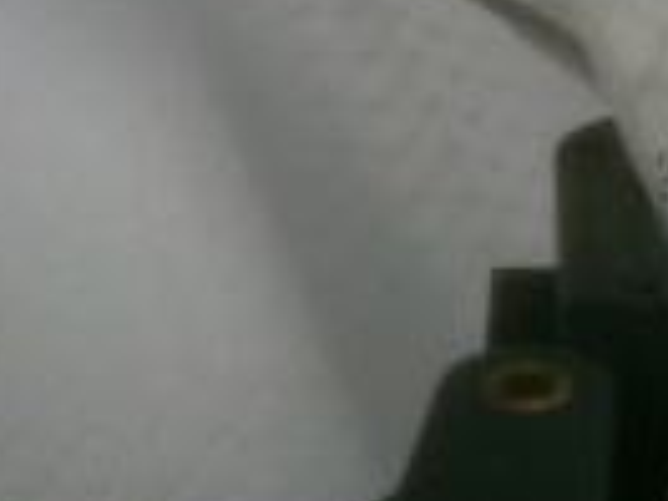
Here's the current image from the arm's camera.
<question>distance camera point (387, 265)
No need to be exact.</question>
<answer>about 135 mm</answer>
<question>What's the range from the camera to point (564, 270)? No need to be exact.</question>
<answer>about 82 mm</answer>
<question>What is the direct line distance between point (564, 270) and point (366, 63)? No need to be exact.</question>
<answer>about 62 mm</answer>
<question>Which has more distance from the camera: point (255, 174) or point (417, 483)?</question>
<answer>point (255, 174)</answer>
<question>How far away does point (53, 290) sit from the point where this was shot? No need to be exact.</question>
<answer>about 145 mm</answer>
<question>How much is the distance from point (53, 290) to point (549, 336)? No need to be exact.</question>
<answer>about 78 mm</answer>
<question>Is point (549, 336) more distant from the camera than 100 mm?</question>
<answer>no</answer>
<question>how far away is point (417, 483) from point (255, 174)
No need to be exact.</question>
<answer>about 80 mm</answer>
